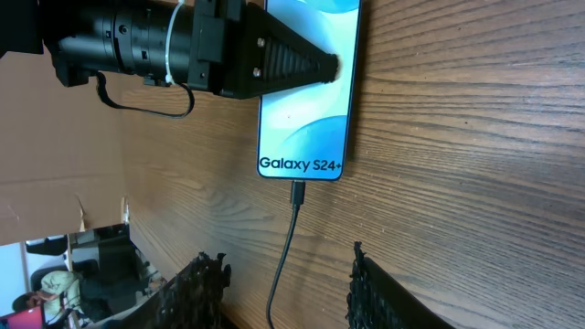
**Question:** Along the gripper's pointing direction, would the phone near 303,124 lie beyond a 10 cm advance?
**Answer:** yes

**Question:** Gripper pointing at the phone near 303,124 with under 2.1 cm of offset from its axis?
**Answer:** yes

